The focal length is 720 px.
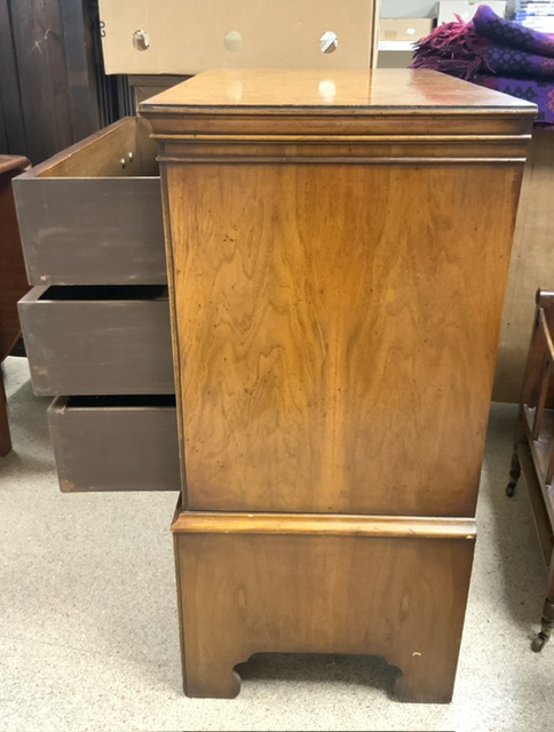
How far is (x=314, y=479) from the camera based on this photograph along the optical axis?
3.13 feet

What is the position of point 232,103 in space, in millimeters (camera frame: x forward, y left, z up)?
(767, 47, 281)

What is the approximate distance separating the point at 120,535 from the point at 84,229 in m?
0.77

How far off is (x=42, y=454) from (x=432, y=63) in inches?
50.8

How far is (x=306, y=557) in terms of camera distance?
3.29 feet

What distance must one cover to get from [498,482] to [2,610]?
110 centimetres

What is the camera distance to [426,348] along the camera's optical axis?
2.88 ft

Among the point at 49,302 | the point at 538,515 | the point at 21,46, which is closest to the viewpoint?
the point at 49,302

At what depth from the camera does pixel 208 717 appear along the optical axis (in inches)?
41.9

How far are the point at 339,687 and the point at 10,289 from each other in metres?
1.15

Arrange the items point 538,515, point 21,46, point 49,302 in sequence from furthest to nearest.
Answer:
point 21,46 > point 538,515 > point 49,302

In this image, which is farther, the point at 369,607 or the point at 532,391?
the point at 532,391

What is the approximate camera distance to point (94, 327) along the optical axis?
37.8 inches

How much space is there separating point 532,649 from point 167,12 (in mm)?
1354

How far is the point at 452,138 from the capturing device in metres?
0.76

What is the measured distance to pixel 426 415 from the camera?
0.91 metres

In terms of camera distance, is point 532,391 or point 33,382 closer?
point 33,382

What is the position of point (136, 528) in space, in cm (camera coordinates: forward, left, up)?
(150, 29, -34)

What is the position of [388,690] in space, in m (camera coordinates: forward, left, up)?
(1.12, -0.17, -0.51)

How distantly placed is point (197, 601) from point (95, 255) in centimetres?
51

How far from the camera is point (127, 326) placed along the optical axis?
37.7 inches

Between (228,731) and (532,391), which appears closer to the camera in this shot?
(228,731)

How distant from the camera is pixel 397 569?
3.29 feet
